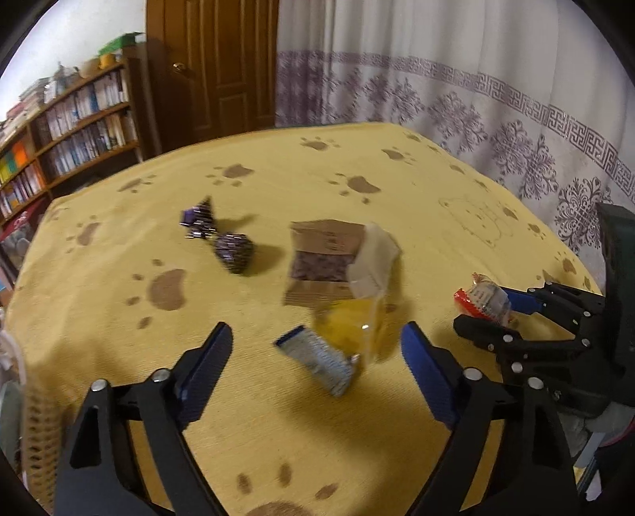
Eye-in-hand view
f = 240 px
| nearer of the spot at <373, 217> and the spot at <215, 226> | The spot at <215, 226> |
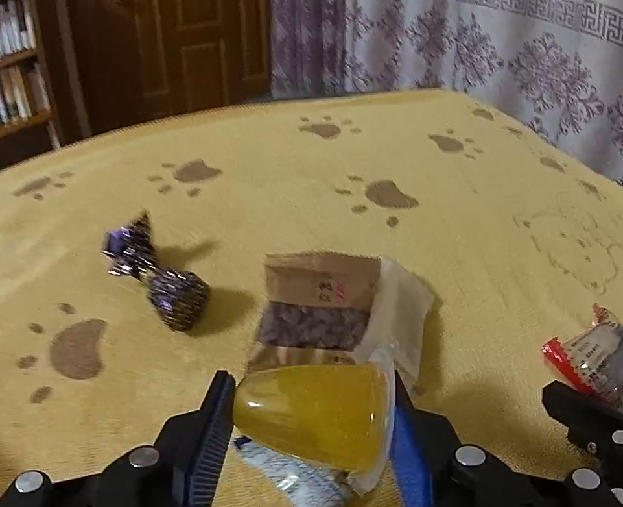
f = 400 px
| nearer of the spot at <27, 421> and the spot at <609, 384> | The spot at <609, 384> |
